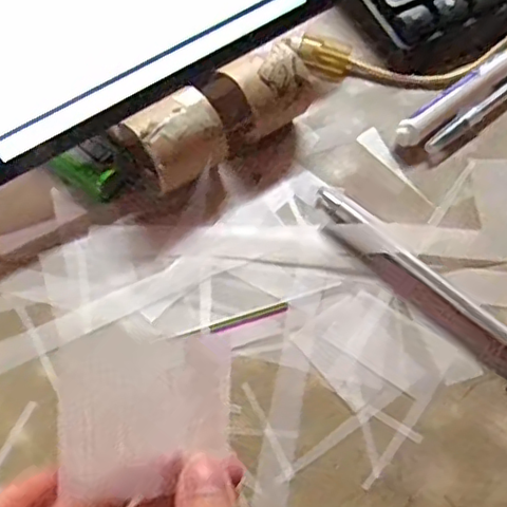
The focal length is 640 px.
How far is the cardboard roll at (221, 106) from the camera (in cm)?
34.7
